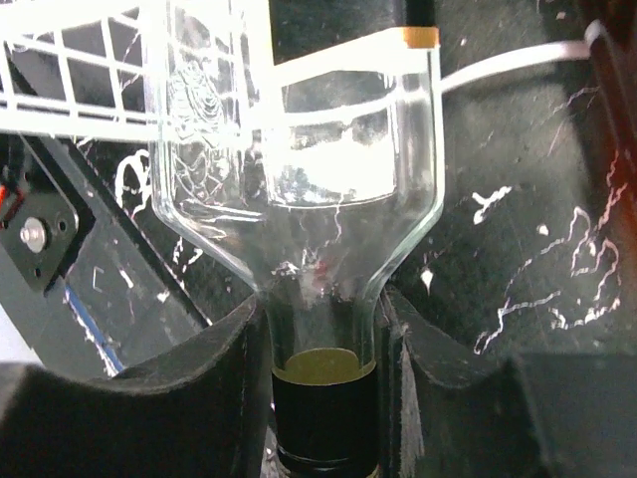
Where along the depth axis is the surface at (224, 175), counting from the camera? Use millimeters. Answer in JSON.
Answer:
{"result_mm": 119}
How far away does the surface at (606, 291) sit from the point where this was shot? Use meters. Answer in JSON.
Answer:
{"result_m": 0.128}
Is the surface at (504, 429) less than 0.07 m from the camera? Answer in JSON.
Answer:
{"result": true}
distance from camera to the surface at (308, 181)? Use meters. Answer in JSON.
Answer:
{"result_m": 0.116}
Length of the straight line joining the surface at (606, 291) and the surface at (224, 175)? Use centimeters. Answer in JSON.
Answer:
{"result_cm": 12.1}
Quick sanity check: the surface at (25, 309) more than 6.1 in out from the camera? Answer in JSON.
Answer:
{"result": true}
